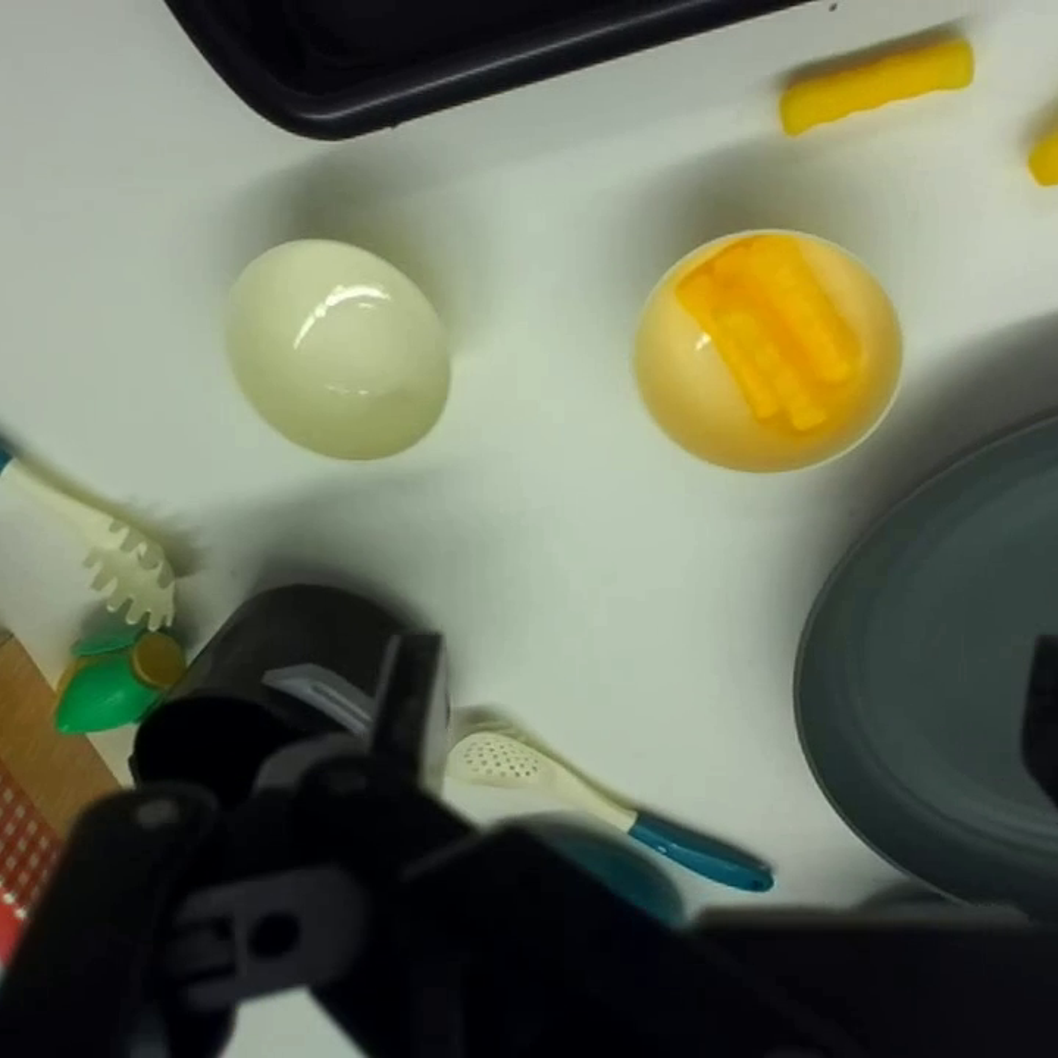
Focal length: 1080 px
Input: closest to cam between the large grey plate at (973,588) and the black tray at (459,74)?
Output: The black tray is closer to the camera.
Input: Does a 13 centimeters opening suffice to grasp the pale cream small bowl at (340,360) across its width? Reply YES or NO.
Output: YES
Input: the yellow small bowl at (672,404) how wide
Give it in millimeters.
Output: roughly 81 millimeters
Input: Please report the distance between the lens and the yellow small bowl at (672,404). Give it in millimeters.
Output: I'd say 355 millimeters.
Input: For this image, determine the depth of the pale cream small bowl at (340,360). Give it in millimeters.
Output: About 405 millimeters from the camera.
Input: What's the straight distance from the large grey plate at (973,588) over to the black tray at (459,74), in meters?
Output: Straight line: 0.254 meters.
